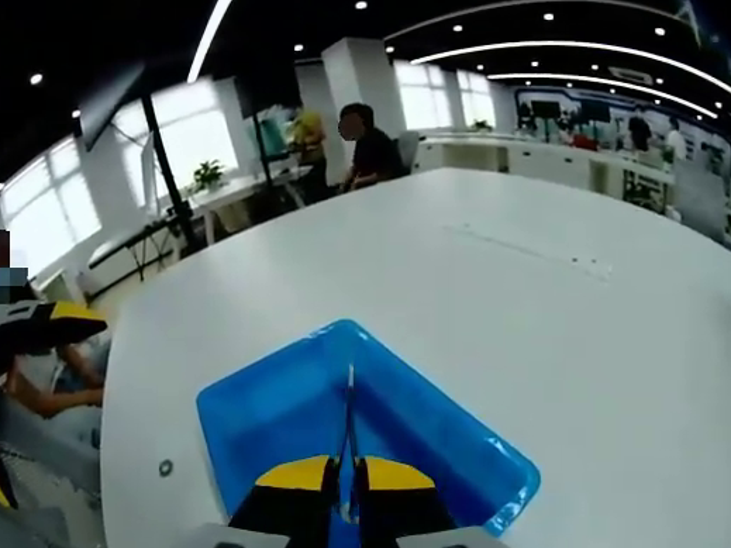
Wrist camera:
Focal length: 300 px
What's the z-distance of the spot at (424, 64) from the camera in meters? 4.60
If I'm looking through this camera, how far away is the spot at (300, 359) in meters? 0.20
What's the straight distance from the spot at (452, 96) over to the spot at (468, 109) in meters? 0.48
